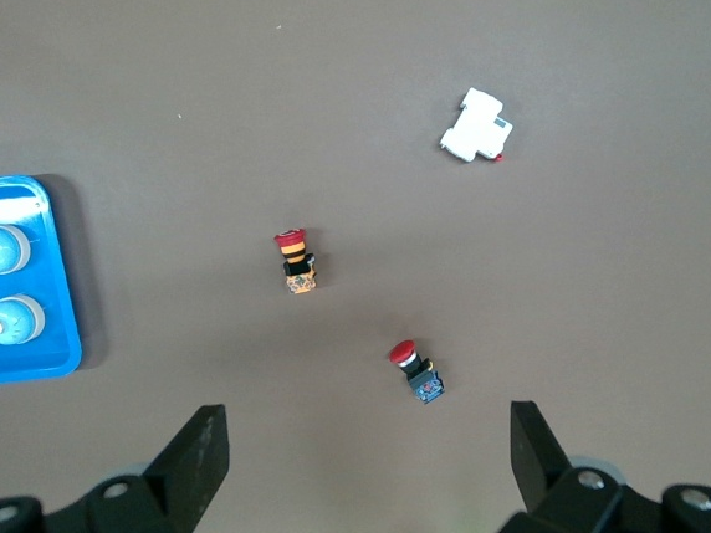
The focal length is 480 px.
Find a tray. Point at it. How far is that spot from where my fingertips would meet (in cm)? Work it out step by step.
Where the fingertips would meet: pixel (368, 411), depth ≈ 16.4 cm
Tray: pixel (62, 311), depth ≈ 60.6 cm
Ahead = object depth - fingertip depth = 60.6 - 16.4 = 44.2 cm
Right of the fingertips ≈ -41.9 cm
Down from the fingertips ≈ 3.5 cm
Total distance = sqrt(ahead^2 + right^2 + down^2) = sqrt(44.2^2 + (-41.9)^2 + 3.5^2) = 61.0 cm
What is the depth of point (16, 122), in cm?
61.2
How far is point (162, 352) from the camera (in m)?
0.65
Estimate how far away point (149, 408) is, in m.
0.66
